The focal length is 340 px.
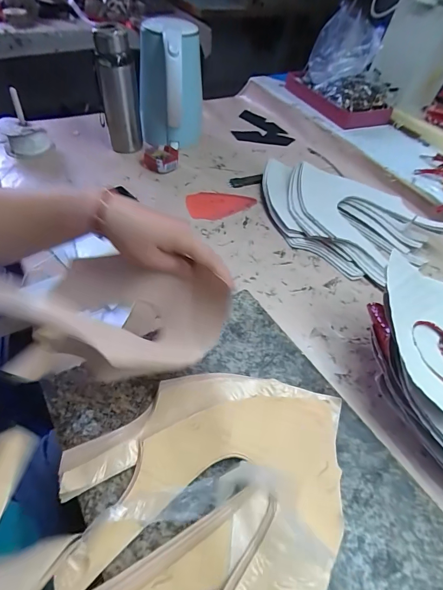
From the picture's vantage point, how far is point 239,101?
3.636ft

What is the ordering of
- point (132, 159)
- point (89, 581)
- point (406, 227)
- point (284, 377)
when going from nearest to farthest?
point (89, 581)
point (284, 377)
point (406, 227)
point (132, 159)

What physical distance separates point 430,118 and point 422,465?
2.705 ft

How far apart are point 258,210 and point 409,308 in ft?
1.206

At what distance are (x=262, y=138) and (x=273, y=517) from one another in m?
0.902

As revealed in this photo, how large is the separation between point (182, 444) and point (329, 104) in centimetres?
88.1

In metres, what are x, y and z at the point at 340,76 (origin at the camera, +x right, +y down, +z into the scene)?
(0.313, -0.577, 0.902)

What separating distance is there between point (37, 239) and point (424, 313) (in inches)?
18.36

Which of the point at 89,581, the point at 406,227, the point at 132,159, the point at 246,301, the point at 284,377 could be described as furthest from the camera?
the point at 132,159

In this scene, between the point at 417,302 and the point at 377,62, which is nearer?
the point at 417,302

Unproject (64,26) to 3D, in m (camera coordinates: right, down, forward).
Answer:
(-0.880, -1.507, 1.923)

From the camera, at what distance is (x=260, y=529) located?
306mm

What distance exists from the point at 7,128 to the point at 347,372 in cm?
88.0

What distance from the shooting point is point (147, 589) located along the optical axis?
0.283m

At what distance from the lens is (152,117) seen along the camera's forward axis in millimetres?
916

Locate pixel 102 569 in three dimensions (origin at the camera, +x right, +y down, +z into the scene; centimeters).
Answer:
(-10.3, 23.5, 29.4)

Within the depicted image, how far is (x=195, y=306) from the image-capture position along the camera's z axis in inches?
15.14

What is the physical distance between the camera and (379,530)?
327mm

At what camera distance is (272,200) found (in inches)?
26.81

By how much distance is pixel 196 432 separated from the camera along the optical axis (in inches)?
14.36

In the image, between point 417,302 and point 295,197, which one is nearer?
point 417,302

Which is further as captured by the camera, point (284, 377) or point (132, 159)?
point (132, 159)

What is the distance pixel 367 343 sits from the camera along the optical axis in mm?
493
